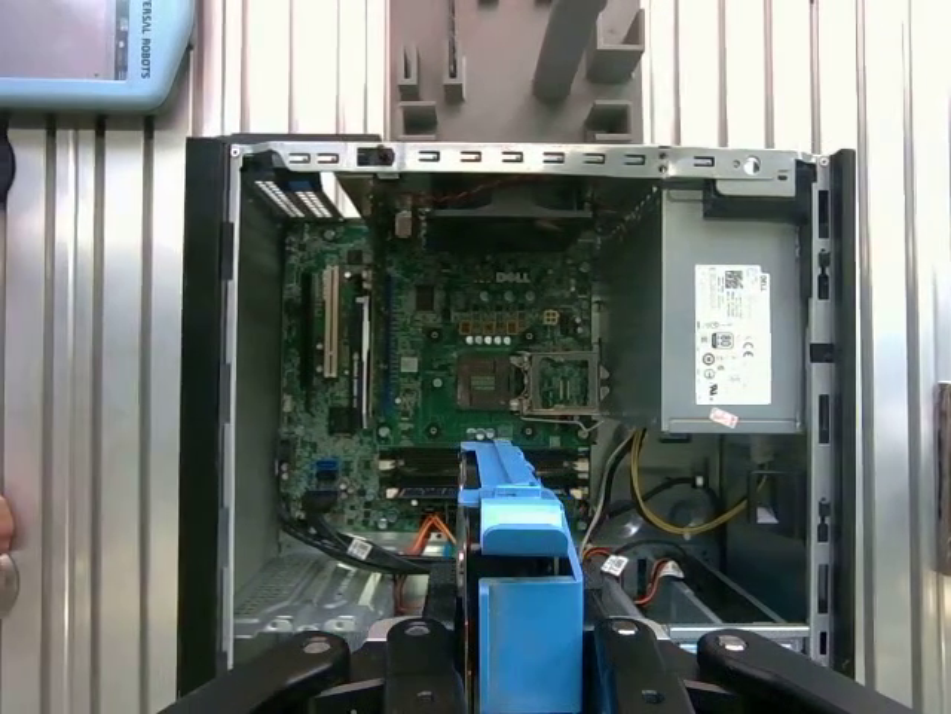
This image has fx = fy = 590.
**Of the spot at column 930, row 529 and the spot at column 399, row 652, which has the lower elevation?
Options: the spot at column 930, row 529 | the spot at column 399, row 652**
the spot at column 930, row 529

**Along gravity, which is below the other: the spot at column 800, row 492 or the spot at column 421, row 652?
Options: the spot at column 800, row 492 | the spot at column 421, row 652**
the spot at column 800, row 492

